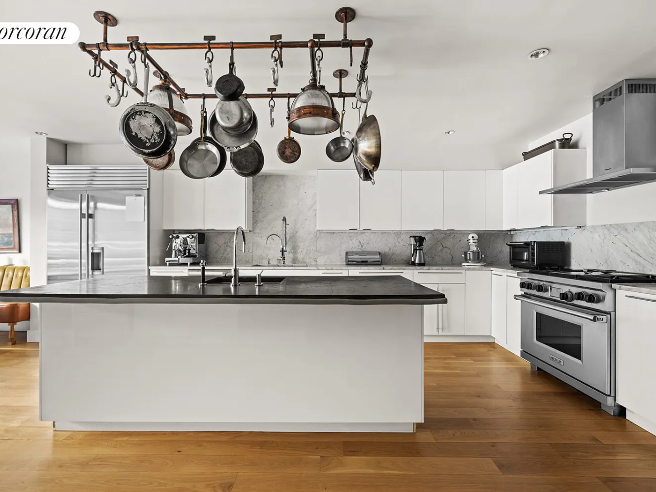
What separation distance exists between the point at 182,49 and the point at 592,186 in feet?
10.9

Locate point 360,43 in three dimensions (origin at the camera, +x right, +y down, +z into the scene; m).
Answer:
(0.16, -1.02, 2.15)

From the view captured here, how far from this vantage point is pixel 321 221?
560cm

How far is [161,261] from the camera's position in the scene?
5.31 metres

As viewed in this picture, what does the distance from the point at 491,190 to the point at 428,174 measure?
2.69 feet

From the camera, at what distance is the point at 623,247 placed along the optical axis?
3.70m

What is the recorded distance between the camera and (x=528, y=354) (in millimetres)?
4009

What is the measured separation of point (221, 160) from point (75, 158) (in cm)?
349

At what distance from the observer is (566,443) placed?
2541 millimetres

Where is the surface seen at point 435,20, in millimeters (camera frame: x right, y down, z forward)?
(602, -1260, 2398)

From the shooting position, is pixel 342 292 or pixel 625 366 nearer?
pixel 342 292

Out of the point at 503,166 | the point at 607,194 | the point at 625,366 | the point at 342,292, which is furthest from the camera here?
the point at 503,166

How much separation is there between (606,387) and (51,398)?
3.62 meters

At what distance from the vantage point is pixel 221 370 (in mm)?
2598

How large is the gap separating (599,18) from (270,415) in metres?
2.95

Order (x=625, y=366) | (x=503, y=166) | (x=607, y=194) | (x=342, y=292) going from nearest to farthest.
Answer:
(x=342, y=292) < (x=625, y=366) < (x=607, y=194) < (x=503, y=166)

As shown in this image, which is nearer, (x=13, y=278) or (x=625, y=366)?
(x=625, y=366)

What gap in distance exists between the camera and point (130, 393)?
2604mm

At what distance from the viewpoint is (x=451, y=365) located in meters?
4.18

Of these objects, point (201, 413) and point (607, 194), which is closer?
point (201, 413)

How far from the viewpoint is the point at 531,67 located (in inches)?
116

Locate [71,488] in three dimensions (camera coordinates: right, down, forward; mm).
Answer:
(-1238, 1168, 2045)

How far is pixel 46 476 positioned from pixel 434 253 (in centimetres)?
485
